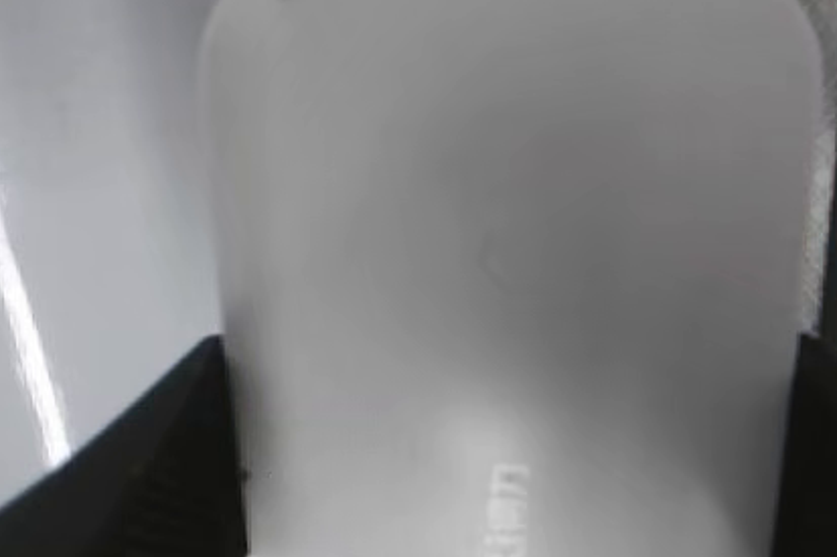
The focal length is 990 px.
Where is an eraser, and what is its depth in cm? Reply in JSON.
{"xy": [509, 272], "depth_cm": 11.0}
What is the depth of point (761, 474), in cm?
11.1
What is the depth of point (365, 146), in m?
0.105
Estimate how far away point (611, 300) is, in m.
0.112
